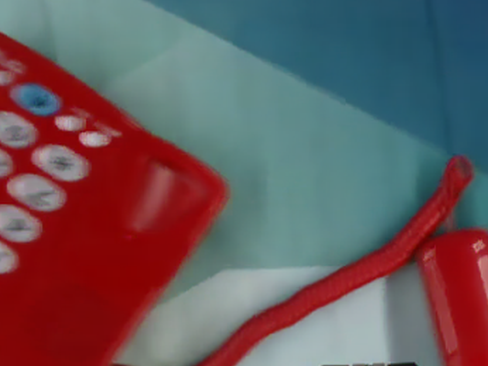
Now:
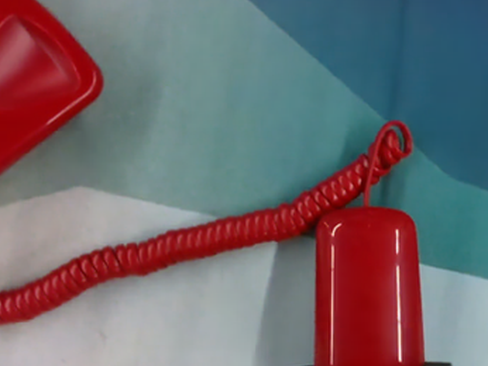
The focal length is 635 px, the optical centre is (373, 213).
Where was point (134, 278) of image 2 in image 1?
[284, 329]
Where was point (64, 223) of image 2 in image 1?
[219, 302]
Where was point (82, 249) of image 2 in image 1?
[239, 320]
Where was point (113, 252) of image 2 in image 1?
[263, 316]
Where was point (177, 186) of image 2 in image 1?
[297, 250]
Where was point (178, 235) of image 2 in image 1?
[309, 290]
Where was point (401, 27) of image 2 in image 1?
[439, 76]
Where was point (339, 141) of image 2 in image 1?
[414, 181]
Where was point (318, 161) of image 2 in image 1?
[401, 201]
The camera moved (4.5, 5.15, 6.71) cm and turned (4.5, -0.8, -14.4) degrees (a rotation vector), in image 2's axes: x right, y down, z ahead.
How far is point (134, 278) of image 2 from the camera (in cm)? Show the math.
Same point in image 1: (284, 329)
Lens distortion: small
Without the rotation = (284, 329) rotated by (-4.5, 0.8, 14.4) degrees = (259, 355)
Shift in x = 259 - 134 = 125 px
Pixels from centre = 259 - 373 = -114 px
Depth = (focal length × move right - pixels from centre × move ahead) / shift = (635 × 4.5 - (-114) × 6.71) / 125 = (2857.5 - (-764.94)) / 125 = 3622.44 / 125 = 29.0 cm
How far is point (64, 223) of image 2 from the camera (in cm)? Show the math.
Same point in image 1: (219, 302)
Lens distortion: small
Without the rotation = (219, 302) rotated by (-4.5, 0.8, 14.4) degrees = (203, 312)
Shift in x = 203 - 64 = 139 px
Pixels from centre = 203 - 373 = -170 px
Depth = (focal length × move right - pixels from centre × move ahead) / shift = (635 × 4.5 - (-170) × 6.71) / 139 = (2857.5 - (-1140.7)) / 139 = 3998.2 / 139 = 28.8 cm
